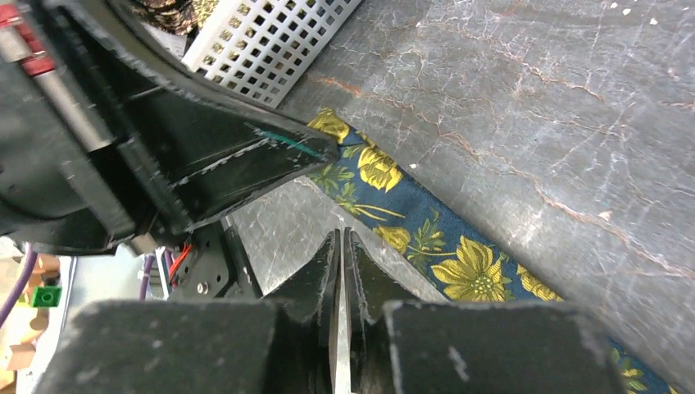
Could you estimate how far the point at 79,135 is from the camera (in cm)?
12.9

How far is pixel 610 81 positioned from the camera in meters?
0.173

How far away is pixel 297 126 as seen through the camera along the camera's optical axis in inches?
6.75

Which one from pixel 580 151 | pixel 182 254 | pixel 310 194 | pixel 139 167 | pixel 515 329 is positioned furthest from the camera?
pixel 182 254

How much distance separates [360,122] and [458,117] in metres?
0.076

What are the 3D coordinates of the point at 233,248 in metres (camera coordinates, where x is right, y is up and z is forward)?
(-0.103, -0.046, 0.325)

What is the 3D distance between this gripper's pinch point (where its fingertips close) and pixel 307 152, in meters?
0.052

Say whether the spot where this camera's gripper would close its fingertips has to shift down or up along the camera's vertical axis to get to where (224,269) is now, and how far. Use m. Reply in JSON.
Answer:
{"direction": "down", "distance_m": 0.046}

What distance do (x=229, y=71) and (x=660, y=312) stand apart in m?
0.280

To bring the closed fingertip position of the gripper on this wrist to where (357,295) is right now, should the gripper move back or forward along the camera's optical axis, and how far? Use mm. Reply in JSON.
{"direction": "back", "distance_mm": 68}

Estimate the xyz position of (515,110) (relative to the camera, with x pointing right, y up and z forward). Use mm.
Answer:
(95, 49, 198)

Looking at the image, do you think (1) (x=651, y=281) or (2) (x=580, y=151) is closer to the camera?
(1) (x=651, y=281)

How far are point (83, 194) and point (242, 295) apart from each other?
0.621ft

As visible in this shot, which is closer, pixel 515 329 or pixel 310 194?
pixel 515 329

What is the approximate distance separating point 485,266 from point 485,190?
0.047m

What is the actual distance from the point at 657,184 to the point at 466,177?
0.278ft

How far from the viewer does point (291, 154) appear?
0.176 meters

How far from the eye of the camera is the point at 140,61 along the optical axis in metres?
0.132

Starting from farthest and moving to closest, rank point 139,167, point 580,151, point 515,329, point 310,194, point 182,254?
1. point 182,254
2. point 310,194
3. point 580,151
4. point 139,167
5. point 515,329

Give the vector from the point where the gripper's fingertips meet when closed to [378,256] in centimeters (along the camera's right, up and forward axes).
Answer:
(2.3, -2.1, 8.2)

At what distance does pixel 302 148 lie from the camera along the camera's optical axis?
176 mm

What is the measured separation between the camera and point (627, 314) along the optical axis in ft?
0.494

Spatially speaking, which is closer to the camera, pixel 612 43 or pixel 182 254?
pixel 612 43

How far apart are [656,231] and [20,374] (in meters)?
0.847

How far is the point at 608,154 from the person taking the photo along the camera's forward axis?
0.167m

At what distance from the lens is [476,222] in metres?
0.198

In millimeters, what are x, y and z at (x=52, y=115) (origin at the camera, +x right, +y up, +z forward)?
(-101, 29, 121)
